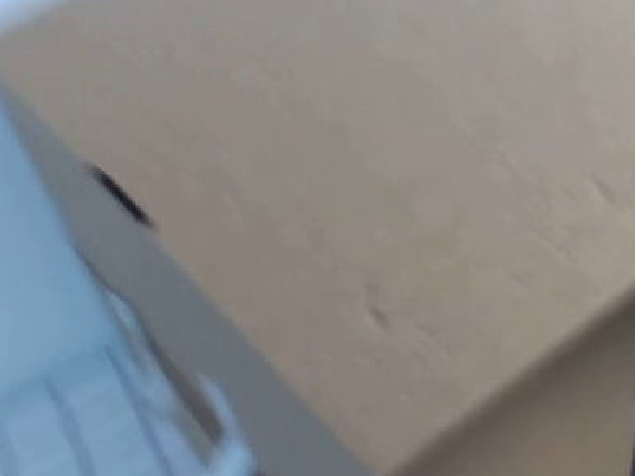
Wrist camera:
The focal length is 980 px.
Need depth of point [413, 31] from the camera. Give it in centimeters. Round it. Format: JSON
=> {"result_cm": 37}
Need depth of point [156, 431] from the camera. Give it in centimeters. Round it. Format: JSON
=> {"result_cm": 55}
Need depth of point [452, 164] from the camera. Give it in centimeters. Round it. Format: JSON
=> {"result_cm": 32}
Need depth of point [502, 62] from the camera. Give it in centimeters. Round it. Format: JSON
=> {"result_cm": 35}
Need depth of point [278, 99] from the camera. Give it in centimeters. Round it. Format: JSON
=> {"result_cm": 36}
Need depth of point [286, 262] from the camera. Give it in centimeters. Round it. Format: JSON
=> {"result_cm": 30}
